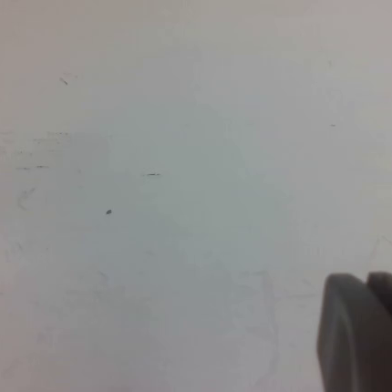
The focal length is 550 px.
The point at [358, 98] has a depth from the camera of 43.3 centimeters.
The point at [235, 106] has a depth from the camera of 42.7 centimeters.
The point at [258, 360] has a depth from the camera of 25.4 centimeters.
The point at [385, 9] has a depth from the camera of 56.1 centimeters.
The point at [245, 135] has a depth from the camera of 39.7 centimeters.
The point at [272, 303] has a depth from the camera of 28.0 centimeters.
In camera coordinates, the point at [369, 197] has a depth of 34.3 centimeters.
